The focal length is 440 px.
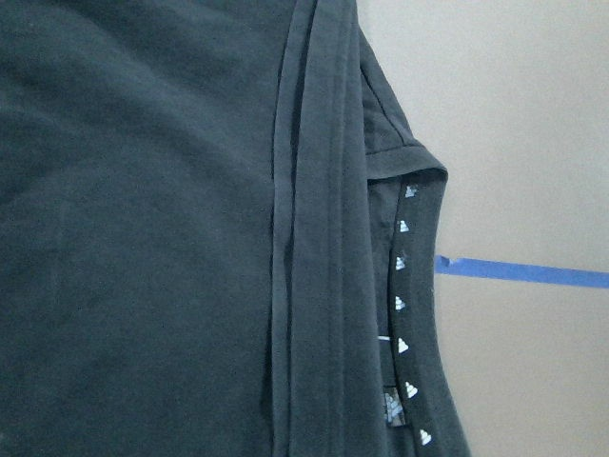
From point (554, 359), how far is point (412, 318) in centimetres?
9.3

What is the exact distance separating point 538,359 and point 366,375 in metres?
0.106

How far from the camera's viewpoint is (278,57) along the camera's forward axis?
239 mm

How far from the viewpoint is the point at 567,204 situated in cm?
27.9

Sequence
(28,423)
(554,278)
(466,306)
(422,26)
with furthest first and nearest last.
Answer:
(422,26)
(554,278)
(466,306)
(28,423)

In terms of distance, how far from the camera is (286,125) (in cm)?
22.5

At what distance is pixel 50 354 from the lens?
16.2 cm

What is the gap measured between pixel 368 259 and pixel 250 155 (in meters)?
0.076

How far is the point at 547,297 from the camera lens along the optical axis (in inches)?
9.83

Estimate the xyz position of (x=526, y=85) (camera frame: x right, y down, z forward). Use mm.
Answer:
(153, -98, 304)

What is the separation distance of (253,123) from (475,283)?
0.144 meters

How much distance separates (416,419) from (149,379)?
4.54 inches

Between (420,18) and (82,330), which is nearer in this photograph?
(82,330)

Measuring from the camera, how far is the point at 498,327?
232 millimetres

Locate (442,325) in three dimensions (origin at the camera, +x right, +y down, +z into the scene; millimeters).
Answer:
(69, 50, 223)

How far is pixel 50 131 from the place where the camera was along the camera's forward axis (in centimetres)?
18.7

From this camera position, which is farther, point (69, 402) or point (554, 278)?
point (554, 278)

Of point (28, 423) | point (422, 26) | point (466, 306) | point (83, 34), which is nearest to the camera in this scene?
point (28, 423)

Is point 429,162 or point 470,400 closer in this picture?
point 470,400

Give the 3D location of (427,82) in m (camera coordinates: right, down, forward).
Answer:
(0.076, -0.090, 0.275)

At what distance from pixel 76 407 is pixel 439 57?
274mm

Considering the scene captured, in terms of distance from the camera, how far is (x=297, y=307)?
0.193m

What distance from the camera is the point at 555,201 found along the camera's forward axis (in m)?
0.276
